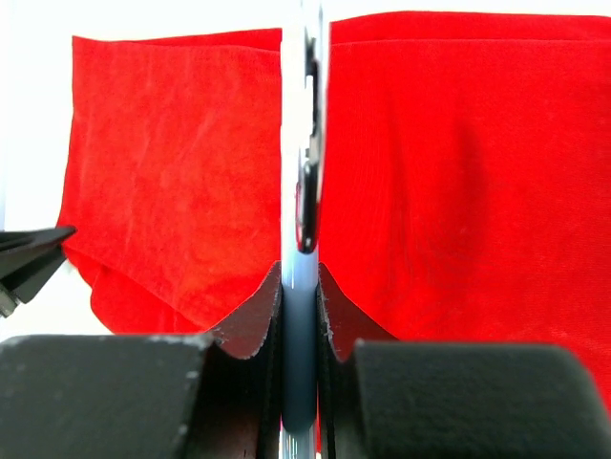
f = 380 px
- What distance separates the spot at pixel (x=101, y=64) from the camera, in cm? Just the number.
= 37.1
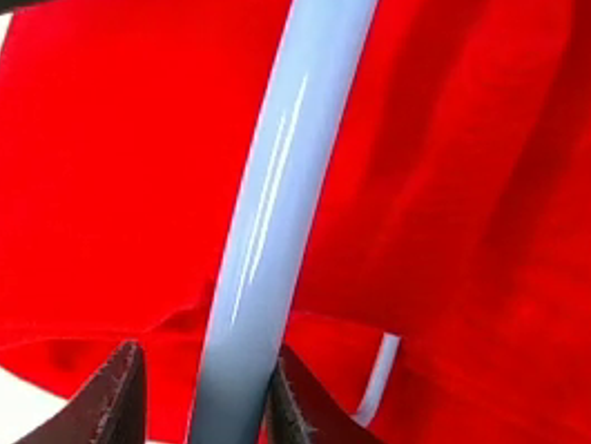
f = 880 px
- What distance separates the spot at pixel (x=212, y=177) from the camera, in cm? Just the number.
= 23.1
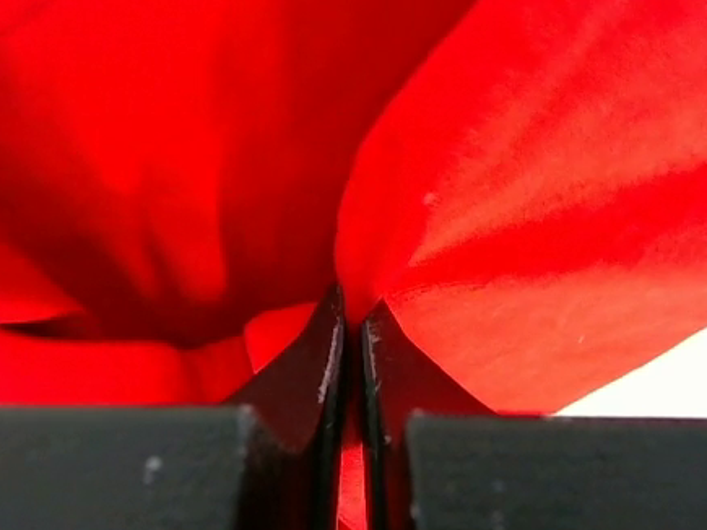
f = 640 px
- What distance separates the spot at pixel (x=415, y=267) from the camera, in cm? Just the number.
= 18.3
